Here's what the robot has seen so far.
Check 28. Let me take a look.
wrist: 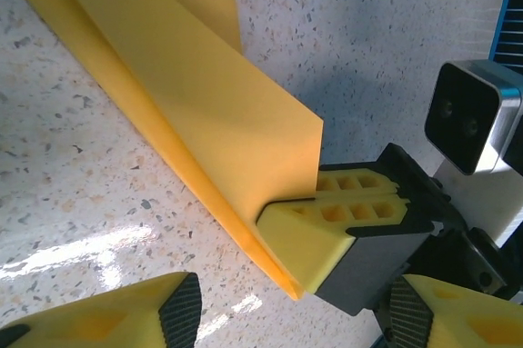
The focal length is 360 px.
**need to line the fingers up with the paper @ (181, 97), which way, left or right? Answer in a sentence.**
Pretty sure it's left.

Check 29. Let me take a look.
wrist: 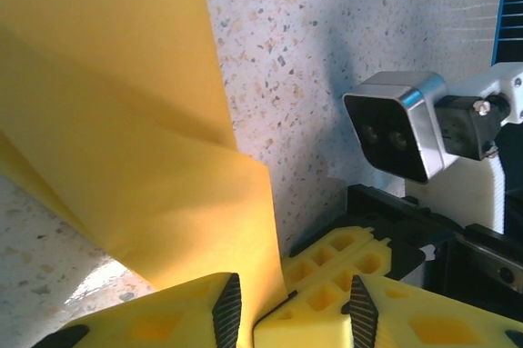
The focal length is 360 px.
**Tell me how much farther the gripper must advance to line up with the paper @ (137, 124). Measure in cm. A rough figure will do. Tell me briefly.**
2 centimeters forward.

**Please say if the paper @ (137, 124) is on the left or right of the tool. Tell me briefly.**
Left, no doubt.

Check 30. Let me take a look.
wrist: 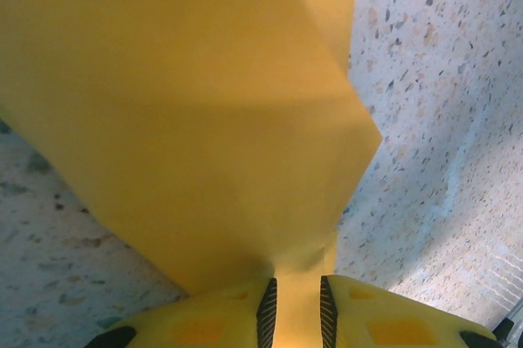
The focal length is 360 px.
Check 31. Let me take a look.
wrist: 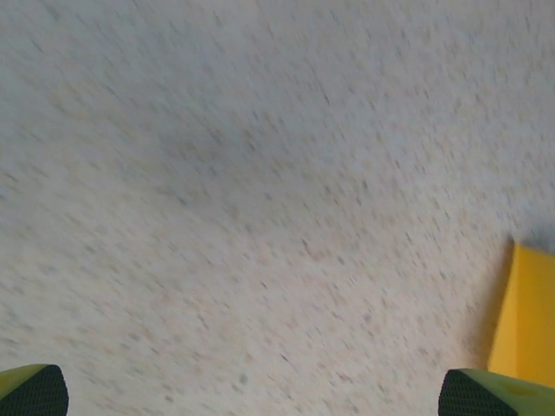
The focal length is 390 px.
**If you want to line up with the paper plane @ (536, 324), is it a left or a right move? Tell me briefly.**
Should be right.

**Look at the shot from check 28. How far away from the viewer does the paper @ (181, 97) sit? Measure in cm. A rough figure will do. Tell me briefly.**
Looks like 11 centimeters.

